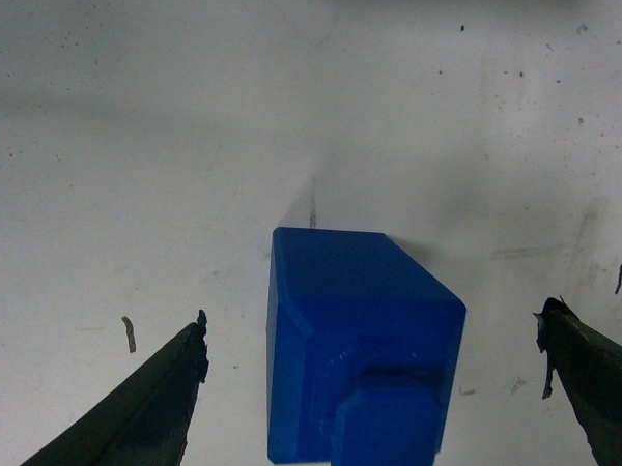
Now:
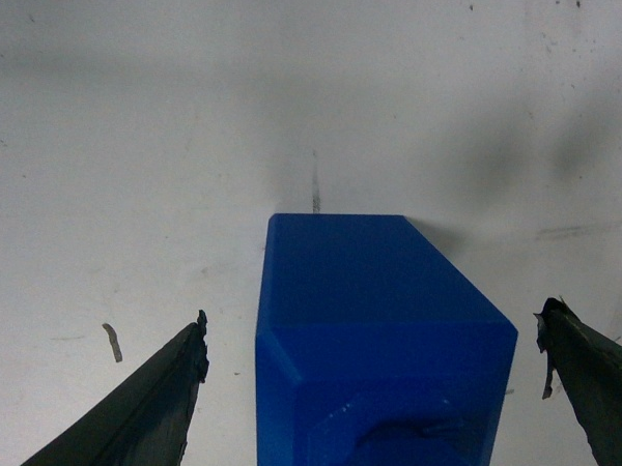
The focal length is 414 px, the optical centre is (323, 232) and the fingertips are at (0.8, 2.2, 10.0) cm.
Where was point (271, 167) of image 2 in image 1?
[277, 188]
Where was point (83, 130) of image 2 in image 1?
[124, 152]
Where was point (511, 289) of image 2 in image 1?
[472, 299]
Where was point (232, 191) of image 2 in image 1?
[244, 206]
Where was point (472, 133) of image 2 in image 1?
[440, 169]
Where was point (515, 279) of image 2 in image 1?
[476, 290]
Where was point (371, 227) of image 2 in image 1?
[358, 239]
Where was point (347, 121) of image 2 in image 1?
[341, 156]
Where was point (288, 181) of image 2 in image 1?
[291, 201]
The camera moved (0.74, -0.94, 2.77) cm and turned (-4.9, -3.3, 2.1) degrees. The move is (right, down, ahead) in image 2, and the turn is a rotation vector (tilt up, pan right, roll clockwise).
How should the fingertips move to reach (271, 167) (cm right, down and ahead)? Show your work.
Match in image 1: (277, 188)
Lens distortion: small
Without the rotation = (277, 188) rotated by (4.9, 3.3, -2.1) degrees = (298, 153)
Shift in x = 298 - 271 = 27 px
Pixels from centre = 298 - 323 = -25 px
Depth = (focal length * move right - pixels from centre * move ahead) / shift = (414 * 0.74 - (-25) * 2.77) / 27 = (306.36 - (-69.25)) / 27 = 375.61 / 27 = 13.9 cm
Right of the camera = (x - centre x) * depth / focal length = (271 - 323) * 13.9 / 414 = -1.7 cm
Down from the camera = (y - centre y) * depth / focal length = (167 - 232) * 13.9 / 414 = -2.2 cm
From the fingertips = (right, down, depth) - fingertips = (-1.7, -2.2, 13.9) - (0.8, 2.2, 10.0) = (-2.5, -4.4, 3.9) cm
Between the fingers? no
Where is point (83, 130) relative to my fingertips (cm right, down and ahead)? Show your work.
Match in image 1: (124, 152)
Lens distortion: small
Without the rotation = (124, 152) rotated by (4.9, 3.3, -2.1) degrees = (146, 124)
Shift in x = 146 - 83 = 63 px
Pixels from centre = 146 - 323 = -177 px
Depth = (focal length * move right - pixels from centre * move ahead) / shift = (414 * 0.74 - (-177) * 2.77) / 63 = (306.36 - (-490.29)) / 63 = 796.65 / 63 = 12.6 cm
Right of the camera = (x - centre x) * depth / focal length = (83 - 323) * 12.6 / 414 = -7.3 cm
Down from the camera = (y - centre y) * depth / focal length = (130 - 232) * 12.6 / 414 = -3.1 cm
From the fingertips = (right, down, depth) - fingertips = (-7.3, -3.1, 12.6) - (0.8, 2.2, 10.0) = (-8.1, -5.3, 2.6) cm
Between the fingers? no
